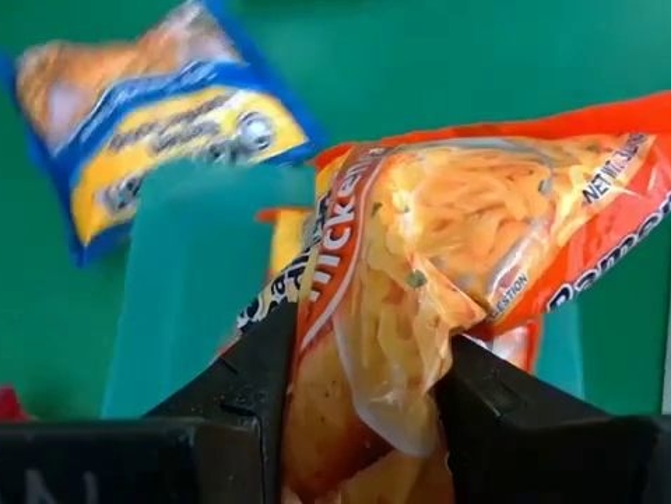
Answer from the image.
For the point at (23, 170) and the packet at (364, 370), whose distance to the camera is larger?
The point at (23, 170) lies farther out.
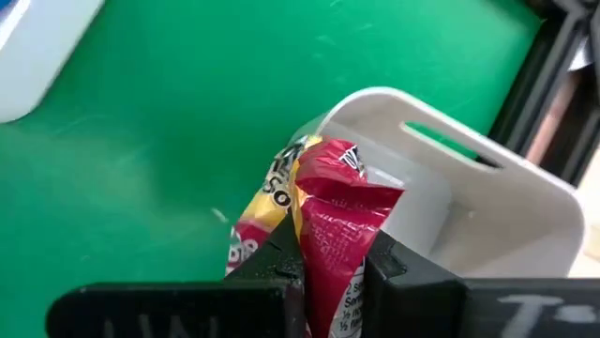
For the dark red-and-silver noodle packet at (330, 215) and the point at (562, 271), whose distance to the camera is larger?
The point at (562, 271) lies farther out.
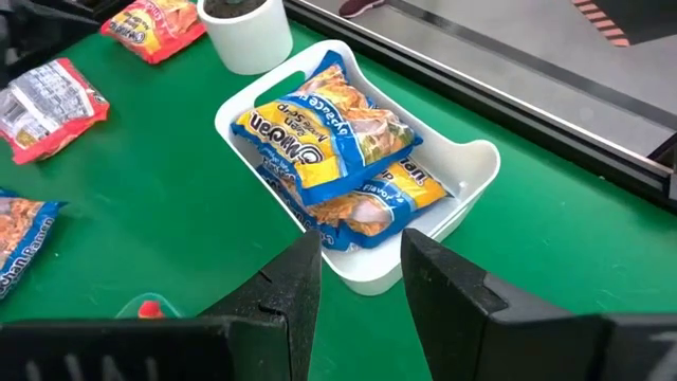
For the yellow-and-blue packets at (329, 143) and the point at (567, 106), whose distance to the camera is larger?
The point at (567, 106) lies farther out.
